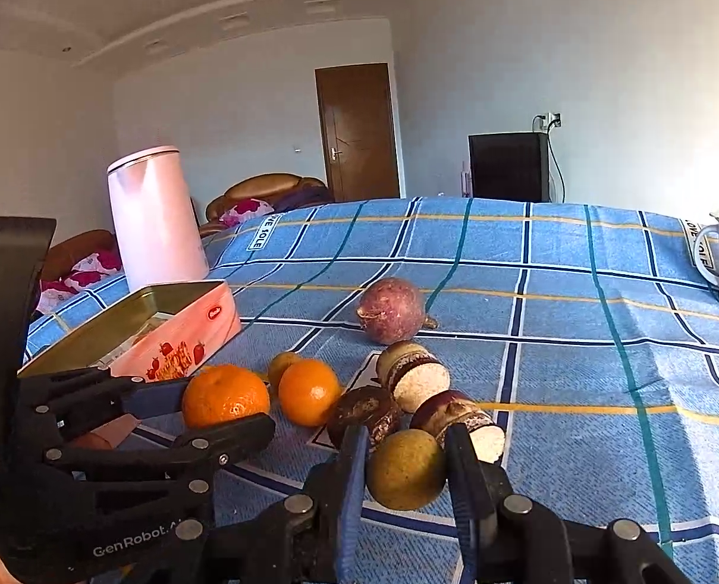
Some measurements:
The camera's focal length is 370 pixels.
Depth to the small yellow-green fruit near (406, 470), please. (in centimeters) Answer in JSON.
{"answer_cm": 9.5}

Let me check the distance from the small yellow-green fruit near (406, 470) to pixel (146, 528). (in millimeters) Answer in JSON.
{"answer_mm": 82}

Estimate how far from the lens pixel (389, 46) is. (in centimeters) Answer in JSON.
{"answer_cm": 386.2}

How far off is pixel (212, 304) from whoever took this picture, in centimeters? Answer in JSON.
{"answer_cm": 29.4}

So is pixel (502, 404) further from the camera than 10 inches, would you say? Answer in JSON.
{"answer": false}

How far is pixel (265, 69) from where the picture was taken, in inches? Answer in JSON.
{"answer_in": 147.0}

